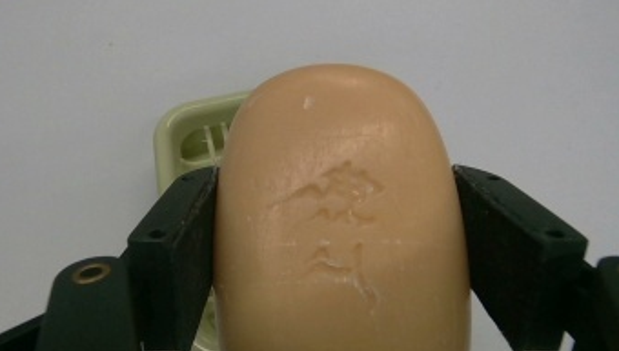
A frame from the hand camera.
Question: Which object, the pale green soap dish at 193,139 or the spot at pixel 33,88, has more distance to the camera? Answer in a sentence.
Answer: The spot at pixel 33,88, it's more distant.

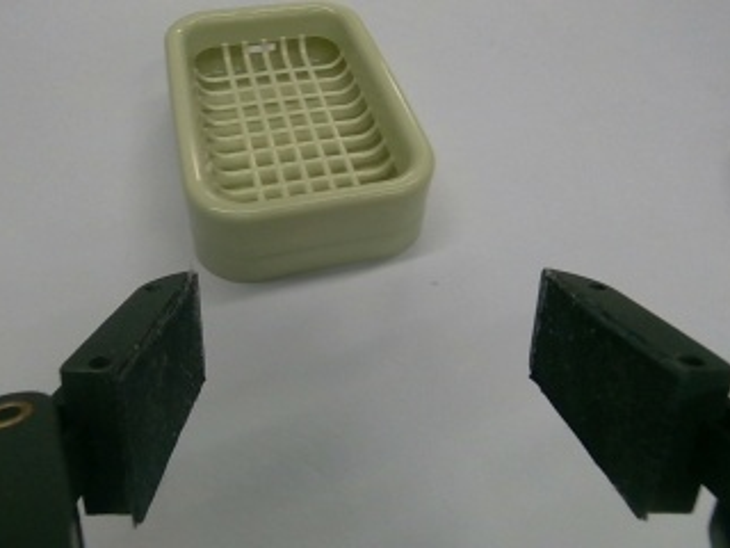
Question: Which object, the spot at pixel 487,412 or the soap dish at 295,138, has more distance to the camera? Answer in a sentence.
Answer: The soap dish at 295,138, it's more distant.

